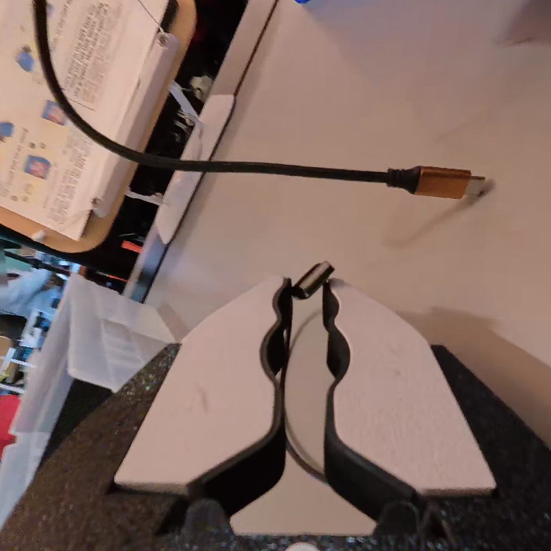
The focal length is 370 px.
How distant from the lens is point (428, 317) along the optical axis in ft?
0.493

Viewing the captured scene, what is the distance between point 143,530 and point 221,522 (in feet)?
0.039

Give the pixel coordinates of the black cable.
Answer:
[102, 137]

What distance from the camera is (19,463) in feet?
1.347

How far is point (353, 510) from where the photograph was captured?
14.5 centimetres

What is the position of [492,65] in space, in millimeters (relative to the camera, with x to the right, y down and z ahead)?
(102, -94, 173)

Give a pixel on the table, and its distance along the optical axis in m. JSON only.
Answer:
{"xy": [485, 86], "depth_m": 0.172}

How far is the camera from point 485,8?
192 mm

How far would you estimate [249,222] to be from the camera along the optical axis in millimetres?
347

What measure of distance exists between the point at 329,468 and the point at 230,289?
265 millimetres

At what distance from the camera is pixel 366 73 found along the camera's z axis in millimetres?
268

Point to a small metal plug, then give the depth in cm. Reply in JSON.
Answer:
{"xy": [314, 278], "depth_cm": 12.7}

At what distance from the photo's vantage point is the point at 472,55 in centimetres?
18.7

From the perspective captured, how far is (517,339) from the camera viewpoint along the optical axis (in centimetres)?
11.8

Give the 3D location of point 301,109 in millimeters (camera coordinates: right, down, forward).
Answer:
(27, -139, 338)
